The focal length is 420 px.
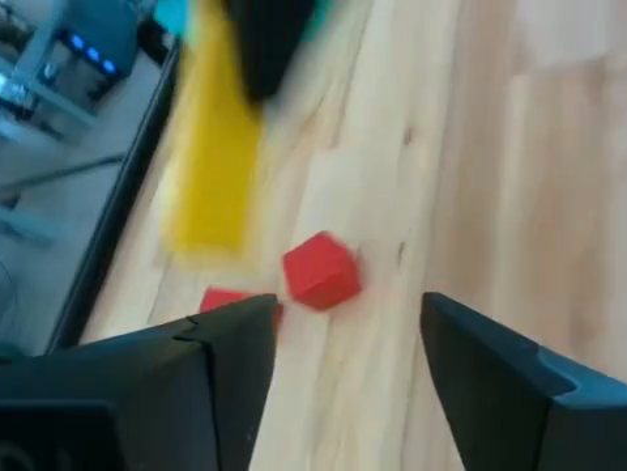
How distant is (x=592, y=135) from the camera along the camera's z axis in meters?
0.199

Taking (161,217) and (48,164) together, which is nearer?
(161,217)

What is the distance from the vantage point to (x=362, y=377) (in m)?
0.216

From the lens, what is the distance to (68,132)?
336.1cm

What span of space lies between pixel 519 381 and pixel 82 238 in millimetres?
2764

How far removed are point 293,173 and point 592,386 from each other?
265 mm

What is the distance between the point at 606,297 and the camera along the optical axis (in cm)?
16.9

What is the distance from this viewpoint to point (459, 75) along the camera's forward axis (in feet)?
0.849

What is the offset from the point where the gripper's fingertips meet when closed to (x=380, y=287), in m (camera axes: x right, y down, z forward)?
(0.028, 0.008, 0.122)

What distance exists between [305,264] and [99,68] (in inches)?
134.90

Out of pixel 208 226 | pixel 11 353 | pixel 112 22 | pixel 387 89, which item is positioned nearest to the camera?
pixel 208 226

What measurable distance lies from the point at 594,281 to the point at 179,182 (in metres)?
0.167

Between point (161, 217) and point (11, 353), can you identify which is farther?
point (11, 353)

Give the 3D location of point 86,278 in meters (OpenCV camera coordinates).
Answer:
(-0.218, 0.041, 0.402)

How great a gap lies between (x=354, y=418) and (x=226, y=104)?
0.532 ft

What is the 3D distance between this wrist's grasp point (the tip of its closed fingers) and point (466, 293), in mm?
113

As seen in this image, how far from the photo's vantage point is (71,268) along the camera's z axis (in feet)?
7.846

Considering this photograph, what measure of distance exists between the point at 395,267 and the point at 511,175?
0.075 meters

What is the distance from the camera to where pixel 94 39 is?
290.5 centimetres

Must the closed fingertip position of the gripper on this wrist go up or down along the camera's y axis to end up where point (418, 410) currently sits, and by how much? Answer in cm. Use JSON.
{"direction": "down", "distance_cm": 6.0}

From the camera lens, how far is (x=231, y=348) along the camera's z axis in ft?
0.241

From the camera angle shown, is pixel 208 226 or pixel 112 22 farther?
pixel 112 22

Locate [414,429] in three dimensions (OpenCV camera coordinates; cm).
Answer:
(4.6, 8.8, 19.1)

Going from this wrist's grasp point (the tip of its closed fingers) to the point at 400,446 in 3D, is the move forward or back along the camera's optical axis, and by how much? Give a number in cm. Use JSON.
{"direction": "forward", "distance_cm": 8.2}

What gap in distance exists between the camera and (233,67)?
0.394 ft

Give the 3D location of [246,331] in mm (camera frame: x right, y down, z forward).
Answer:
(-13, 19, 81)

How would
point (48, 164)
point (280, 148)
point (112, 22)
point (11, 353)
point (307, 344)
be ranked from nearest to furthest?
point (307, 344) → point (280, 148) → point (11, 353) → point (112, 22) → point (48, 164)
